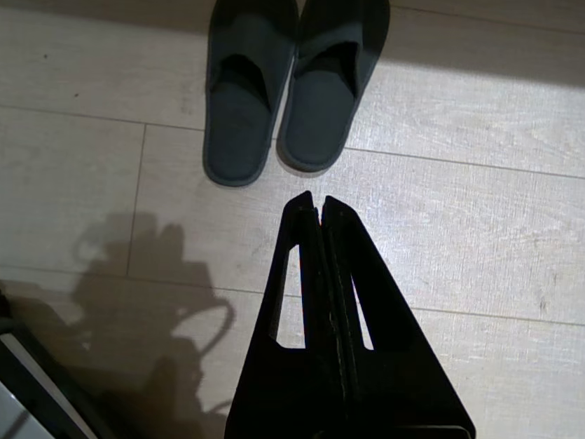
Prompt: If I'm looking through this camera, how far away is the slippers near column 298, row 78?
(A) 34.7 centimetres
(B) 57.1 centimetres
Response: (B)

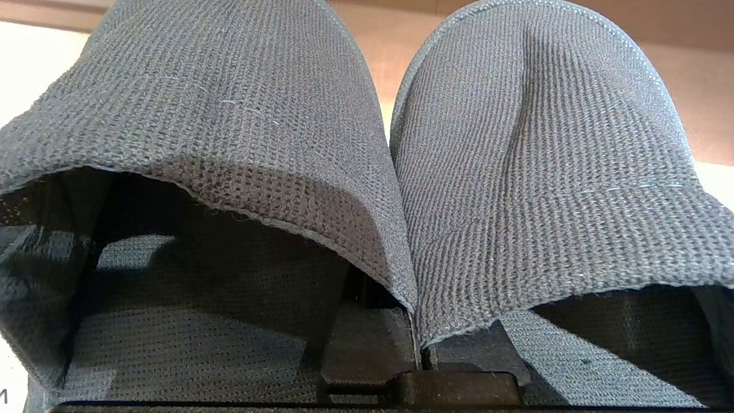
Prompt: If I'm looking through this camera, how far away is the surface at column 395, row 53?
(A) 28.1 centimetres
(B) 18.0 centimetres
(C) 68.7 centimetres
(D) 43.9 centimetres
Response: (C)

